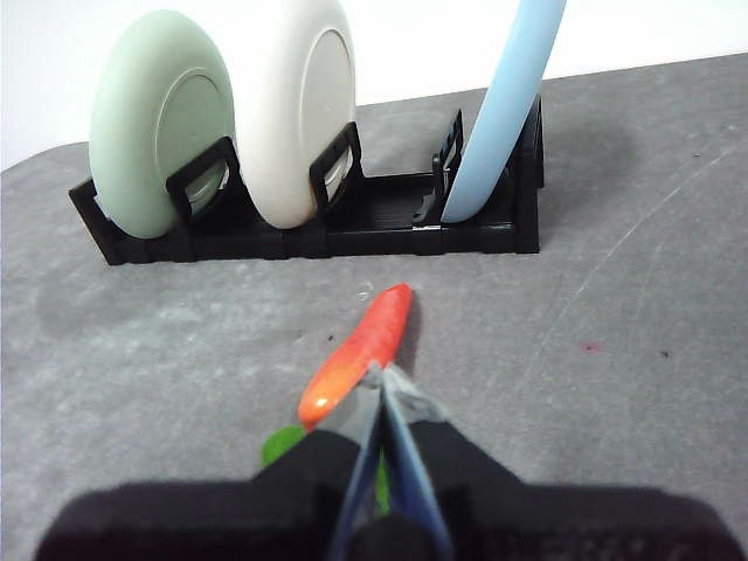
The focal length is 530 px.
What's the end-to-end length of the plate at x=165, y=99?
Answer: 16.8cm
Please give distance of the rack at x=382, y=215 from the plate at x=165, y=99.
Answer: 19.8cm
